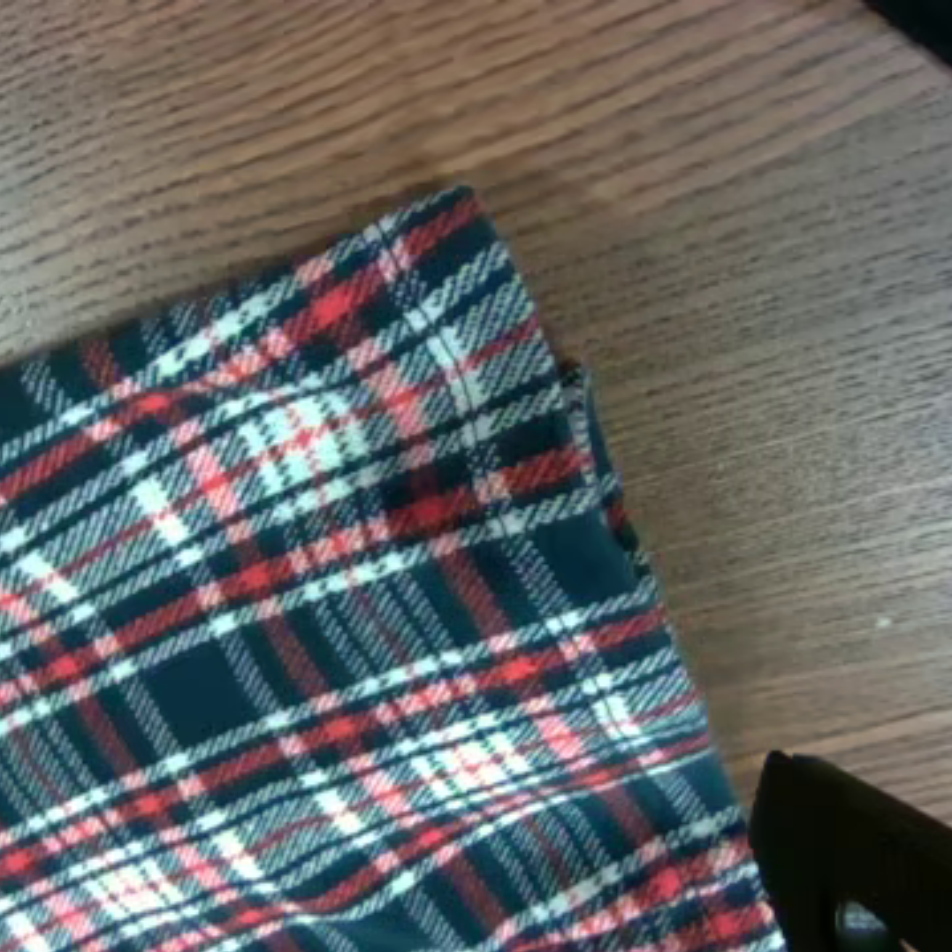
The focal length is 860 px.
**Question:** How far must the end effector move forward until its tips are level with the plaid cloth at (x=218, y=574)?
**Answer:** 6.8 centimeters

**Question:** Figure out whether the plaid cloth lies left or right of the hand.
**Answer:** left

